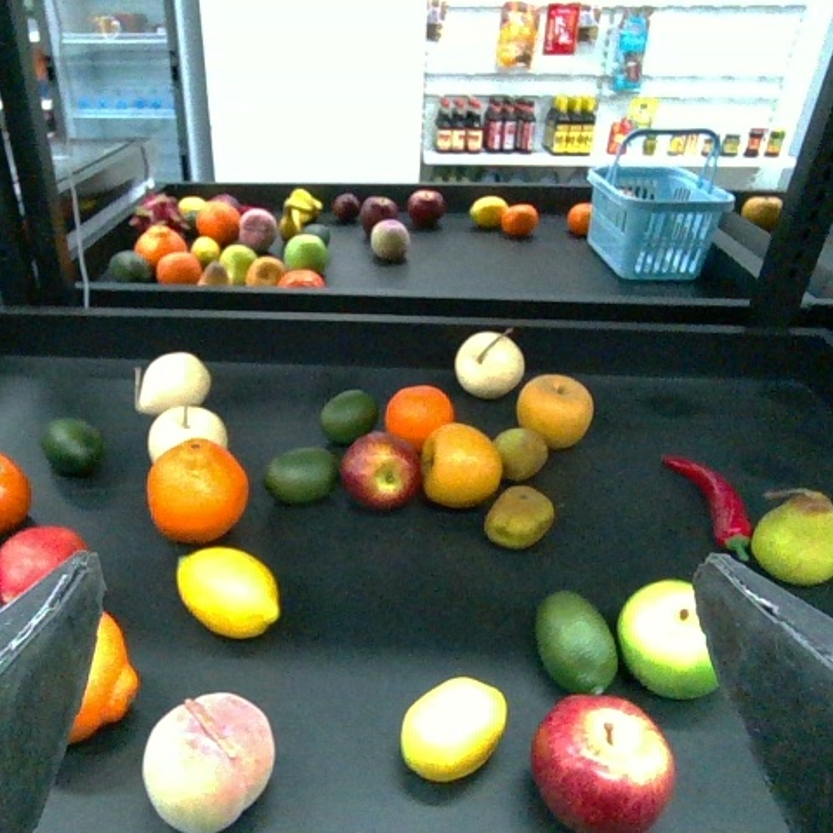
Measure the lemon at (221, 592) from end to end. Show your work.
Physical span ≈ 8.5 cm
Edge pixels: (179, 592), (276, 592)
Span in the image = 276 - 179 = 97 px
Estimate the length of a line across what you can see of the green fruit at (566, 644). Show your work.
Physical span ≈ 5.8 cm
Edge pixels: (538, 652), (611, 634)
Span in the image = √((611 - 538)² + (652 - 634)²) = 75 px
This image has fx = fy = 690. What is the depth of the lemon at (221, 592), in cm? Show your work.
Depth = focal length × physical span / span in the image = 690 × 8.5 / 97 = 60.5 cm
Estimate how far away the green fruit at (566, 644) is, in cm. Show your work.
Depth = focal length × physical span / span in the image = 690 × 5.8 / 75 = 53.4 cm
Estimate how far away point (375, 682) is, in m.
0.562
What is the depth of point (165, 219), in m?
1.442
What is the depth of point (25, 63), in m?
0.891
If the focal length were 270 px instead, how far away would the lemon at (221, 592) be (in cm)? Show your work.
Depth = focal length × physical span / span in the image = 270 × 8.5 / 97 = 23.7 cm
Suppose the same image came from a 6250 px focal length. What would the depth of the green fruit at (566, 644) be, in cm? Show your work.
Depth = focal length × physical span / span in the image = 6250 × 5.8 / 75 = 483.3 cm
